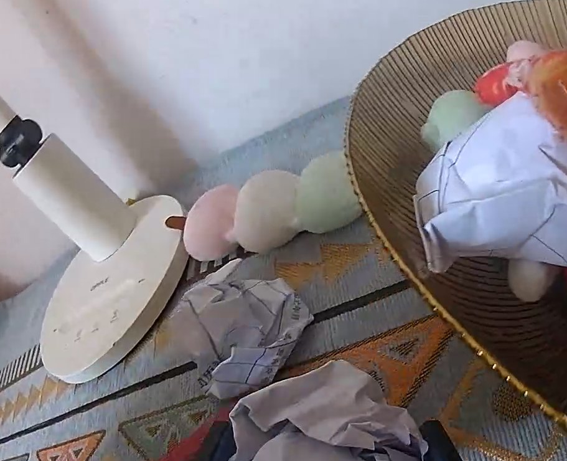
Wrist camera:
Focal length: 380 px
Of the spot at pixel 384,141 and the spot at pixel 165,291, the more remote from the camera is the spot at pixel 165,291.
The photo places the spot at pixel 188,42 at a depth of 0.259 m.
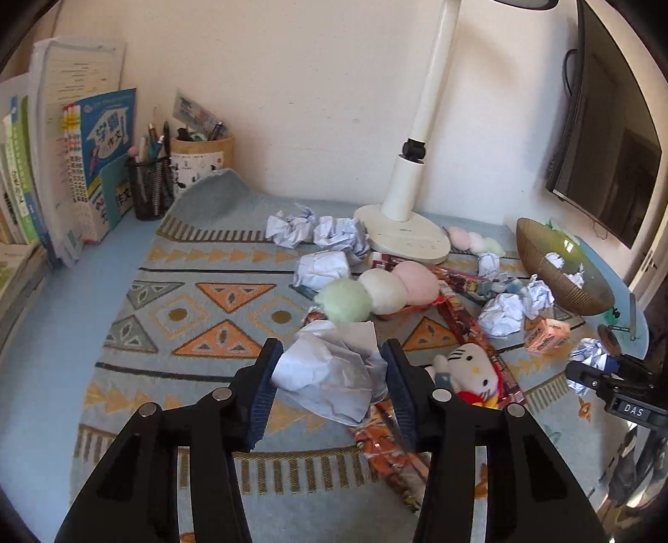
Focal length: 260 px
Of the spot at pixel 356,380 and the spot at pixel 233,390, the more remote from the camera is the spot at pixel 356,380.
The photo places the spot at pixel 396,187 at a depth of 0.374 m.
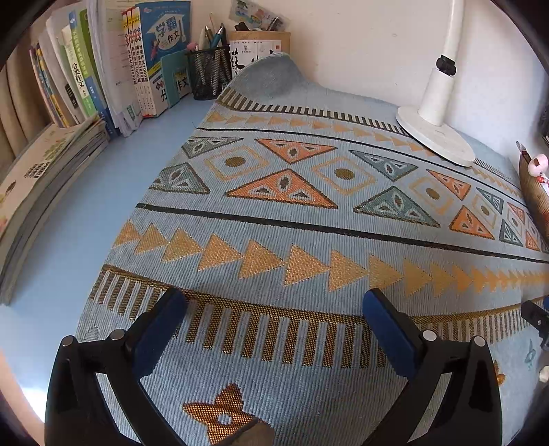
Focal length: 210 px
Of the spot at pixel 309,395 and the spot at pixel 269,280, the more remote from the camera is the spot at pixel 269,280.
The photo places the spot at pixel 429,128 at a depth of 0.232 m.
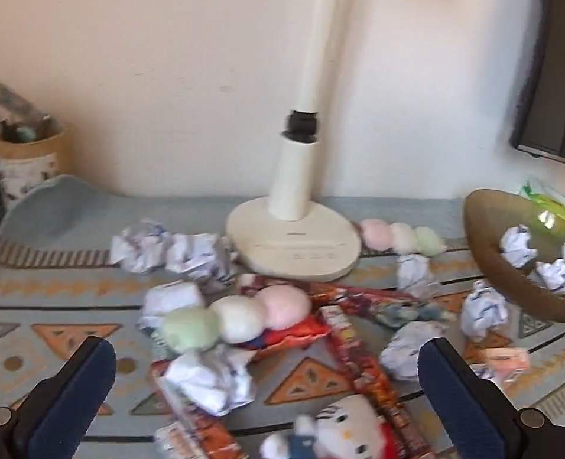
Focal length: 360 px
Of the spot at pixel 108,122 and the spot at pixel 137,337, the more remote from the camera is the spot at pixel 108,122.
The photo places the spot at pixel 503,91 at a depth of 0.495 m.
